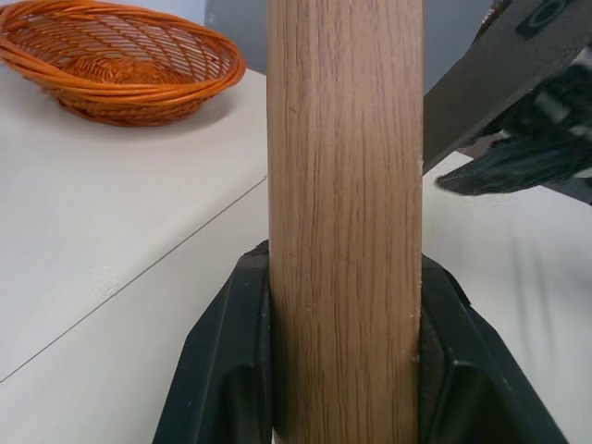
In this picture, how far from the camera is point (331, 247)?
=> 0.067 m
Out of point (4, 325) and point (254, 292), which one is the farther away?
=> Point (4, 325)
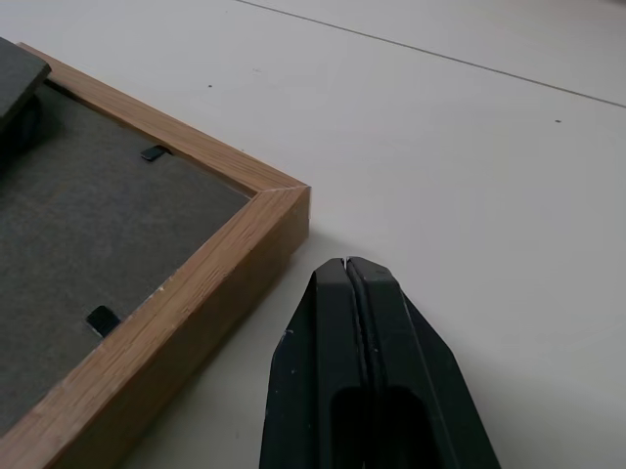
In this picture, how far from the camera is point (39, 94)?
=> 0.143 m
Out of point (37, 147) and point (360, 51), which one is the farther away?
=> Point (360, 51)
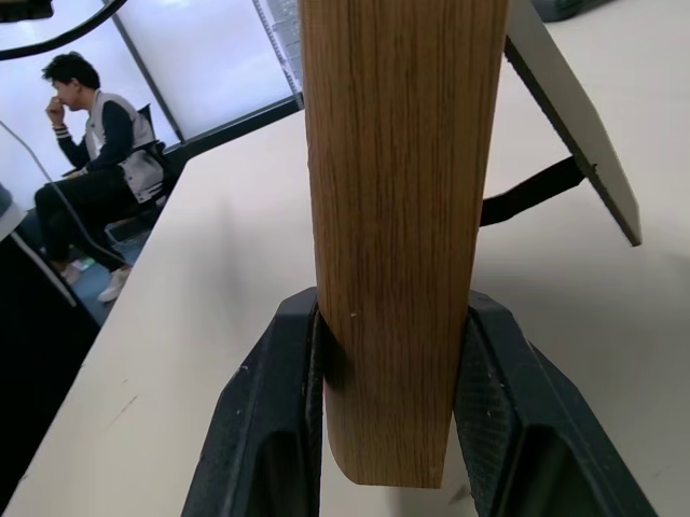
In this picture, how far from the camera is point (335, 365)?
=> 0.082 m
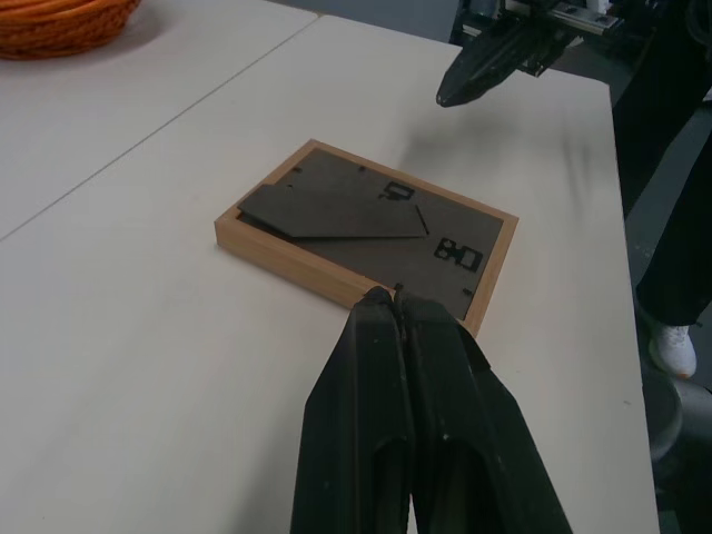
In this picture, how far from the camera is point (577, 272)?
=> 0.303 m
